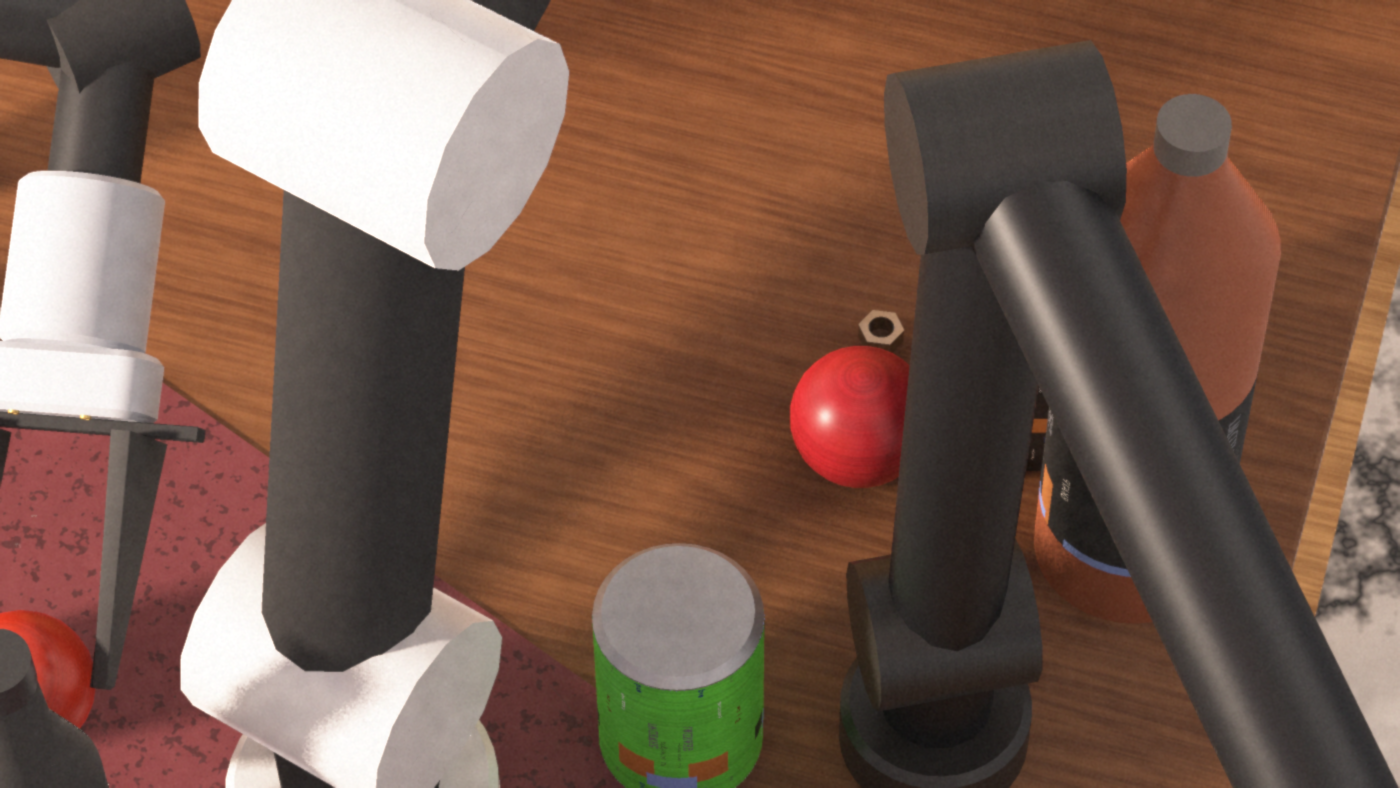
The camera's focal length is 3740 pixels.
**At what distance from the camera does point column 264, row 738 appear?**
1.54 metres

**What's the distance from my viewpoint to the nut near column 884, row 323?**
1.82 metres

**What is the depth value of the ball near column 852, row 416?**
1.72 metres

